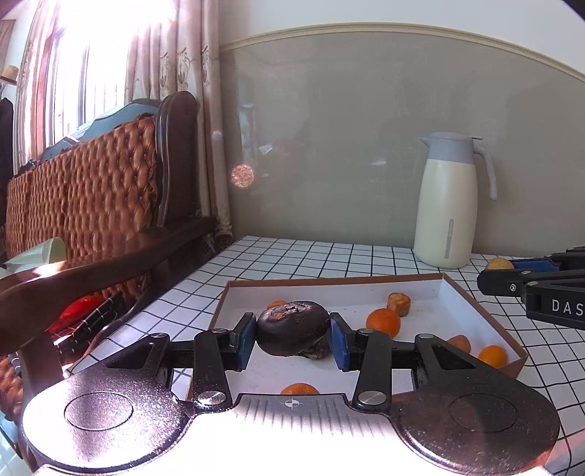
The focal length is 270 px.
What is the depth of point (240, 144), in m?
0.687
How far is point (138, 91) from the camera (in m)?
0.620
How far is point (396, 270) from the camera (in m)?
0.507
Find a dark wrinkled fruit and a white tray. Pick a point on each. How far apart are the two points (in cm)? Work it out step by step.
Dark wrinkled fruit: at (293, 328), depth ≈ 13.1 cm
White tray: at (431, 289), depth ≈ 38.9 cm
Difference across the image ≈ 22.0 cm
Depth difference = 38.9 - 13.1 = 25.8 cm
Straight-line distance = √(difference across the image² + depth difference²) = √(22.0² + 25.8²) = 33.9 cm
